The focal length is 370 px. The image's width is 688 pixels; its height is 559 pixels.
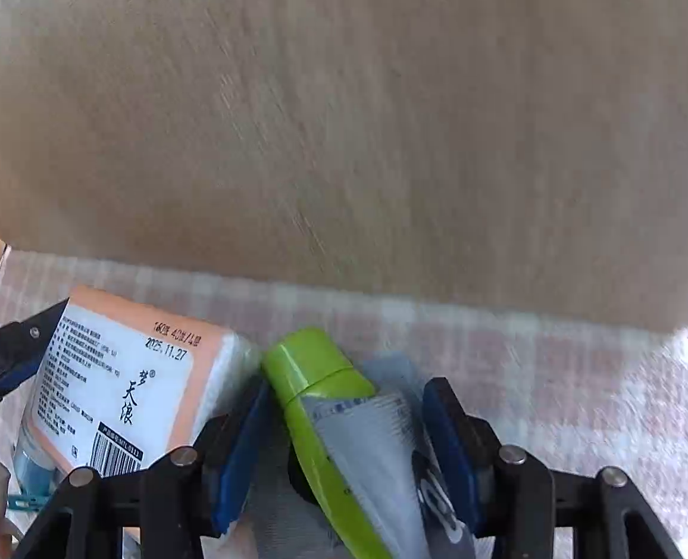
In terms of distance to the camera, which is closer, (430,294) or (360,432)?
(360,432)

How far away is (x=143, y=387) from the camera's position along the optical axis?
11.0cm

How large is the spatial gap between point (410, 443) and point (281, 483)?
49 millimetres

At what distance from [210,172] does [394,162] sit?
0.191 feet

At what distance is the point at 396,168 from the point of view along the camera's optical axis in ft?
0.291

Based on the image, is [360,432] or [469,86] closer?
[469,86]

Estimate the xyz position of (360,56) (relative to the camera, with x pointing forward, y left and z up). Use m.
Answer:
(0.064, -0.003, 0.045)

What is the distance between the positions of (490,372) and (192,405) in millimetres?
102

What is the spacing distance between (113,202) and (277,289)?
85 millimetres

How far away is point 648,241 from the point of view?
0.258 feet

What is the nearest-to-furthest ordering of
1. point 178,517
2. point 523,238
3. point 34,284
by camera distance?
1. point 178,517
2. point 523,238
3. point 34,284

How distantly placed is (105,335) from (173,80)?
0.101 metres

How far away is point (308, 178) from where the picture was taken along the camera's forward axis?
0.100 metres

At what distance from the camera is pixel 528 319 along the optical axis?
0.123 meters

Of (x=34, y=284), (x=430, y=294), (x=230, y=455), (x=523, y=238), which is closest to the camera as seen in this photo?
(x=230, y=455)

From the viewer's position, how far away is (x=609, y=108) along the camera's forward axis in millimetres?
54

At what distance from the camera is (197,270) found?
0.176 meters

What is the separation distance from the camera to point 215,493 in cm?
6.5

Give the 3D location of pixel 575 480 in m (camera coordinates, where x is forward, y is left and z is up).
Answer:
(0.064, -0.055, -0.047)

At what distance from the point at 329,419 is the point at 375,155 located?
0.074 metres

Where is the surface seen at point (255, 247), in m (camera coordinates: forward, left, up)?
(0.142, 0.035, 0.013)

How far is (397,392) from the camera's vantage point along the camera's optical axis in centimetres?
10.6

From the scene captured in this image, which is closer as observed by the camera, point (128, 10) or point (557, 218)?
point (128, 10)
